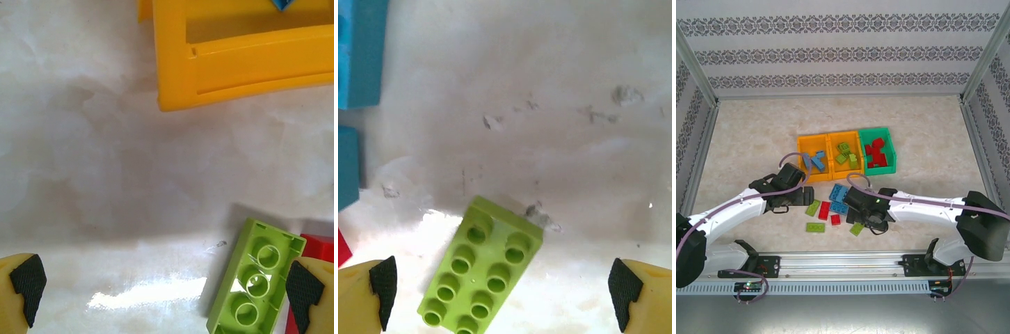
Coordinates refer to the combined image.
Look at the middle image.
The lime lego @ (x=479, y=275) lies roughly 2.4 cm from the fingertips.
